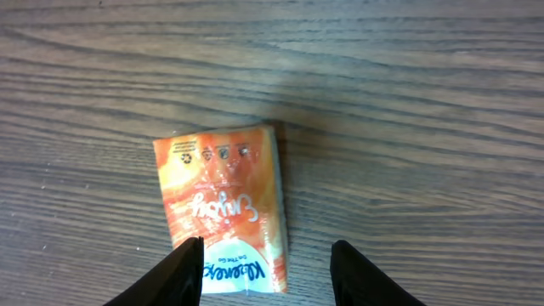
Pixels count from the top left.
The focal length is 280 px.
How much should the end effector move right or left, up or down, and forward or back to get to the orange pack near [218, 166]? Answer: 0.021m left, 0.018m up, 0.030m forward
